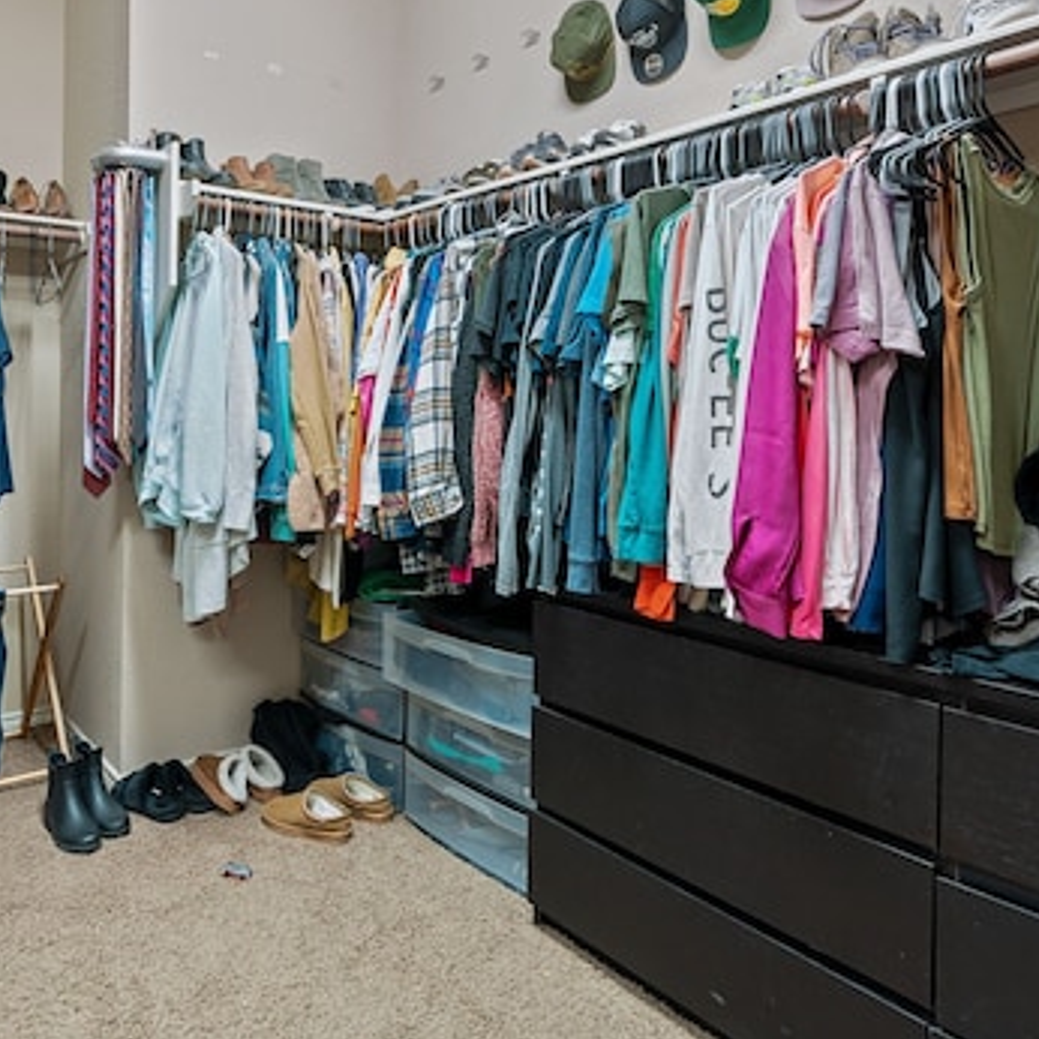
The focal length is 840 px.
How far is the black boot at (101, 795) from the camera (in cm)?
232.4
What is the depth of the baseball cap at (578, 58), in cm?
240.6
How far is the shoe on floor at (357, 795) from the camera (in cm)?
244.0
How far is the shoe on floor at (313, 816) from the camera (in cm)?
233.0
